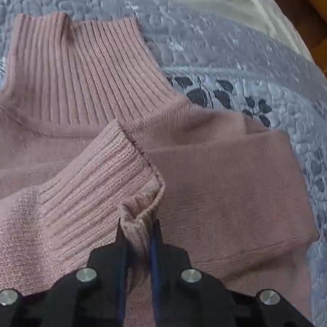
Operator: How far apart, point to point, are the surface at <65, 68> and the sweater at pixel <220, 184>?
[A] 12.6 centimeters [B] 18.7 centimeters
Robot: [B] 18.7 centimeters
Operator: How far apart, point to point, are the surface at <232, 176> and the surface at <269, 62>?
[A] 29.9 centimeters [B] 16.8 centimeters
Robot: [A] 29.9 centimeters
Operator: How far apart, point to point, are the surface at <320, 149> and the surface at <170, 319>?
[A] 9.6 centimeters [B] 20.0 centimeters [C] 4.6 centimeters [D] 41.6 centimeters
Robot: [D] 41.6 centimeters
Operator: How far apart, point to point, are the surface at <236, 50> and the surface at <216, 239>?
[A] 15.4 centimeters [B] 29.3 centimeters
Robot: [B] 29.3 centimeters
